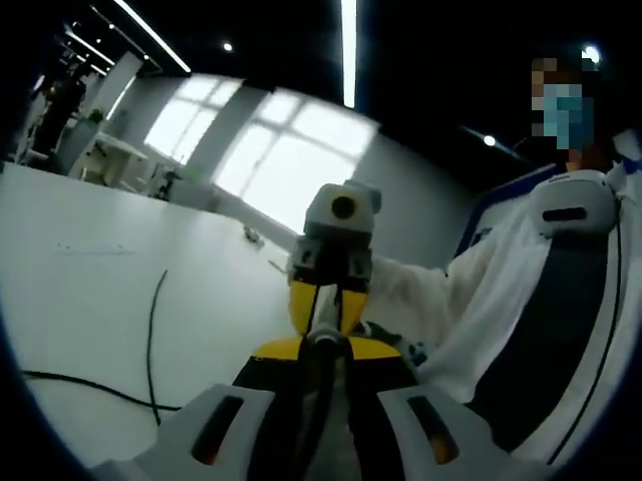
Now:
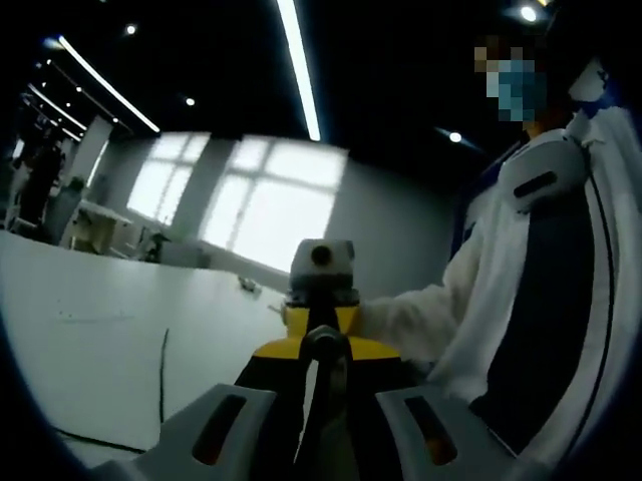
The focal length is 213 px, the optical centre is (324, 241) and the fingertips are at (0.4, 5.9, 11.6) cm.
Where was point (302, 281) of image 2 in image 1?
[318, 230]
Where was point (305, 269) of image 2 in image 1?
[323, 217]
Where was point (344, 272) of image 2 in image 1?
[364, 230]
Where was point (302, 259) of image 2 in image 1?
[321, 206]
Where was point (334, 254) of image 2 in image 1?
[358, 206]
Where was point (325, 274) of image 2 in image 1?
[343, 227]
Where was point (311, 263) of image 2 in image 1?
[330, 212]
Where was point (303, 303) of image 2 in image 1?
[312, 266]
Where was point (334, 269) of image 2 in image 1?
[354, 224]
